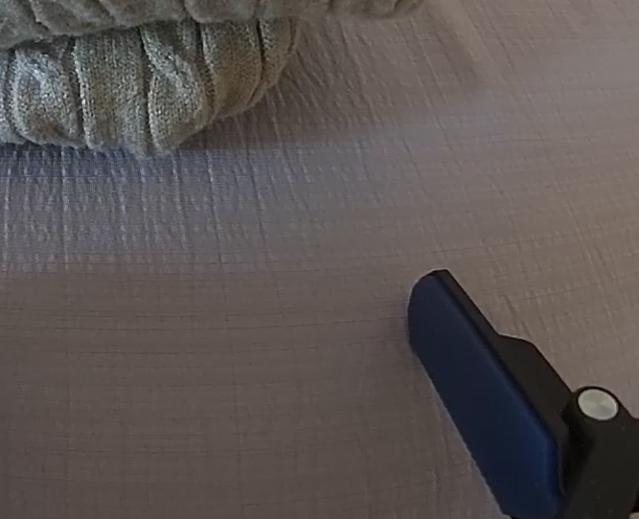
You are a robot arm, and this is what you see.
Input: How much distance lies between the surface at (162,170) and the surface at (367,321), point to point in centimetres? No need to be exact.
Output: I'd say 6cm.
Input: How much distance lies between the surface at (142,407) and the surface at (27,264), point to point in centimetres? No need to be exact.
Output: I'd say 4cm.
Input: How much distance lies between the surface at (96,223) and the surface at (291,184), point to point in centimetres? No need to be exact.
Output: I'd say 5cm.
